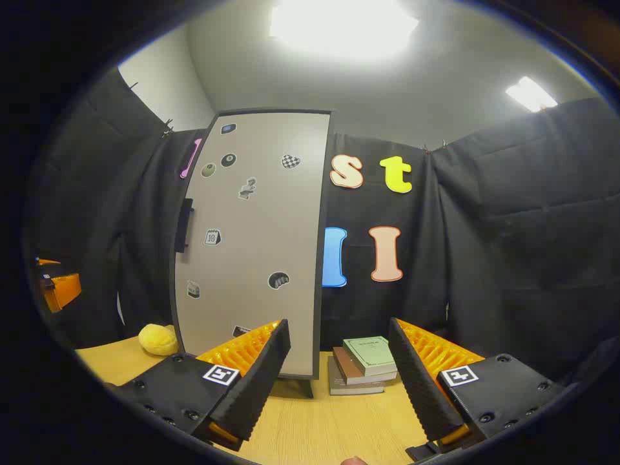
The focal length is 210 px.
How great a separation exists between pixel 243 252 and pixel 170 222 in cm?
67.0

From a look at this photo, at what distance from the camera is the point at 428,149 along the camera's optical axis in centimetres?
113.0

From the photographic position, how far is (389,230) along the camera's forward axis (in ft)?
3.271

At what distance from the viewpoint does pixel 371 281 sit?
989 mm

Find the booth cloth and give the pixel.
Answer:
(540, 245)

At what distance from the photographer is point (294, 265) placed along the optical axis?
0.436 m

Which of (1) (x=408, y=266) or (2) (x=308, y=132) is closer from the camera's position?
(2) (x=308, y=132)

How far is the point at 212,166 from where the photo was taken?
1.575 ft

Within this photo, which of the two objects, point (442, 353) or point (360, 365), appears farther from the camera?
point (360, 365)

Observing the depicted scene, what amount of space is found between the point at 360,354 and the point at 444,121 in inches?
106.76

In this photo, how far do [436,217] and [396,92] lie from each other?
69.80 inches

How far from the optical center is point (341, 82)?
5.287 feet

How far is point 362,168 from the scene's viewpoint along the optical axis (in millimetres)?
1068

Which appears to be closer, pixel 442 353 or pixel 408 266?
pixel 442 353

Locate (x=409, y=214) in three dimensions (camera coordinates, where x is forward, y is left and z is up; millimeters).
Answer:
(999, -525, 111)

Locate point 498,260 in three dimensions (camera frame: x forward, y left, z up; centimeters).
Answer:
(54.8, -73.3, -12.4)

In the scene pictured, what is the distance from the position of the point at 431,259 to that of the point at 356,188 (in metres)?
0.570

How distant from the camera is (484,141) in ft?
2.147
